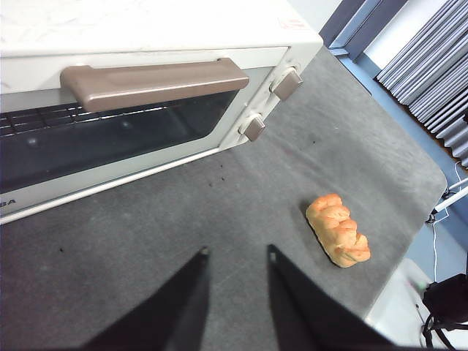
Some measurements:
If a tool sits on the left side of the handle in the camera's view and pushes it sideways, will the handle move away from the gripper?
no

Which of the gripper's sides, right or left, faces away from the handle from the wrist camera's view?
right

